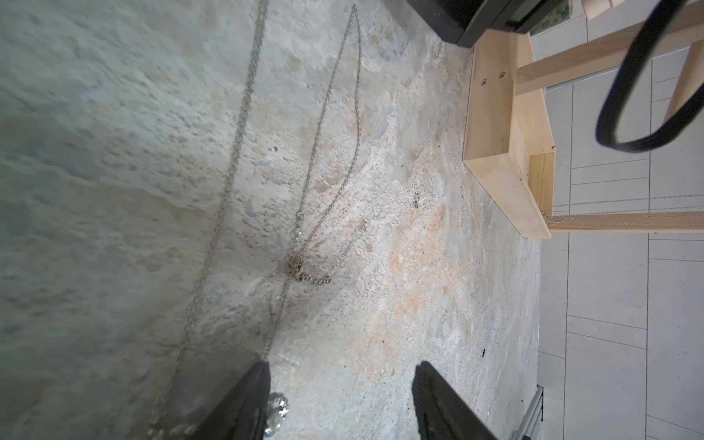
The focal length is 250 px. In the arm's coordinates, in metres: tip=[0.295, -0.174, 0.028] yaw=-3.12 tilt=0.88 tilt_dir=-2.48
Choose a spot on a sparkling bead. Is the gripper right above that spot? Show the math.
Sparkling bead: pixel (275, 417)
Where the gripper would land: (305, 350)
Gap right in the image ≈ -0.015 m
Gap up in the image ≈ -0.022 m
Image right, in the arm's axes = (cos(yaw), sin(yaw)) = (cos(-3.12), sin(-3.12)) = (-1.000, -0.022)
Image up, in the arm's axes = (-sin(yaw), cos(yaw)) = (0.022, -1.000)
Move = gap right * image right + gap up * image up = -0.015 * (-1.000, -0.022) + (-0.022) * (0.022, -1.000) = (0.015, 0.022) m
New position = tip + move = (0.295, -0.174) + (0.015, 0.022) = (0.310, -0.152) m
Length of the move = sqrt(0.015^2 + 0.022^2) = 0.027 m
Lined up (within 0.02 m)? 0.027 >= 0.02, so no
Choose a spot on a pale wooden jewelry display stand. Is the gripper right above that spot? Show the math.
Pale wooden jewelry display stand: pixel (502, 151)
Where the gripper would land: (305, 350)
Gap right in the image ≈ 0.189 m
Gap up in the image ≈ 0.117 m
Image right, in the arm's axes = (cos(yaw), sin(yaw)) = (cos(-3.12), sin(-3.12)) = (-1.000, -0.022)
Image up, in the arm's axes = (-sin(yaw), cos(yaw)) = (0.022, -1.000)
Move = gap right * image right + gap up * image up = 0.189 * (-1.000, -0.022) + 0.117 * (0.022, -1.000) = (-0.186, -0.121) m
New position = tip + move = (0.295, -0.174) + (-0.186, -0.121) = (0.109, -0.295) m
Length of the move = sqrt((-0.186)^2 + (-0.121)^2) = 0.222 m
Lined up (within 0.02 m)? 0.222 >= 0.02, so no
